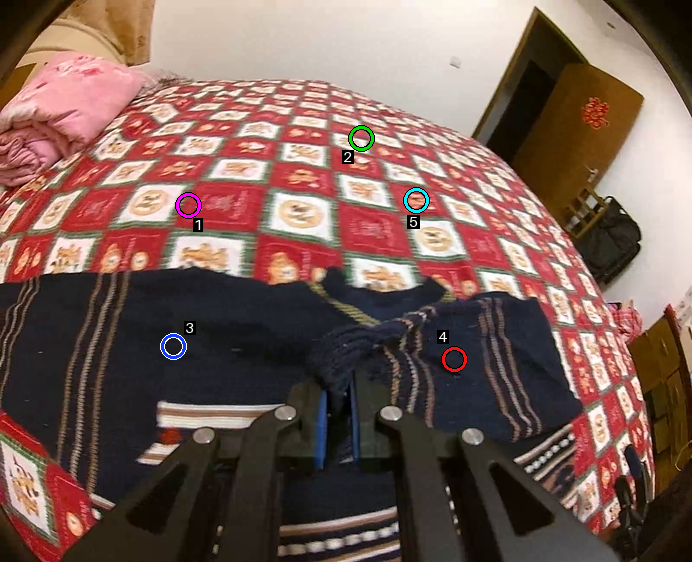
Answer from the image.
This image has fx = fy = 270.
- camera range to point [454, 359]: 21.6 centimeters.
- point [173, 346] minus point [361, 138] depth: -35.8 centimeters.
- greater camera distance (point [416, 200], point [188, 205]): Point [416, 200].
